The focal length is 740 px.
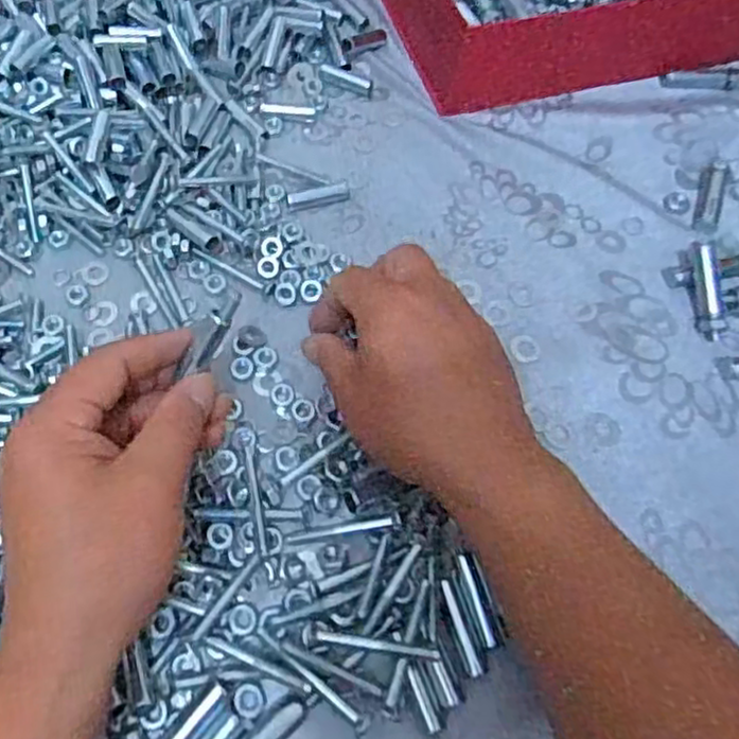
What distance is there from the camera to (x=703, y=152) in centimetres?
50.8

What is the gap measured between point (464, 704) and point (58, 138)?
36.9cm

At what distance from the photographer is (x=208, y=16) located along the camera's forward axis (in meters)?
0.491

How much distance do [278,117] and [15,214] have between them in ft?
0.615

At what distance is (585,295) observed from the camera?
1.497 ft

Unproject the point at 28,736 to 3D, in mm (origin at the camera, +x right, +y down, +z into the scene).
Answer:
(-115, 118, 250)

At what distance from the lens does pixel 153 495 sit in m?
0.277

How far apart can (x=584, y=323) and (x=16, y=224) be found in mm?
343

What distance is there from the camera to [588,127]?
516 mm

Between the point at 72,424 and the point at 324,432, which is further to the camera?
the point at 324,432

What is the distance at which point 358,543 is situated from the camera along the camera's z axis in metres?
0.382

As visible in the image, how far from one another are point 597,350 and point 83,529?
295 mm

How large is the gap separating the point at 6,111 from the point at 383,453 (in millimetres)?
312

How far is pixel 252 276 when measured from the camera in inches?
16.80

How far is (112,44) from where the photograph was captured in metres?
0.456

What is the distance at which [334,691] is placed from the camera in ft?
1.129

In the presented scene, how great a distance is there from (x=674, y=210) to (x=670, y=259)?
3.8 centimetres

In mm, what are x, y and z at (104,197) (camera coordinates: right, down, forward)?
(-165, -106, 422)

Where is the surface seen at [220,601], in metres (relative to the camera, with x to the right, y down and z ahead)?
(-0.071, 0.101, 0.349)
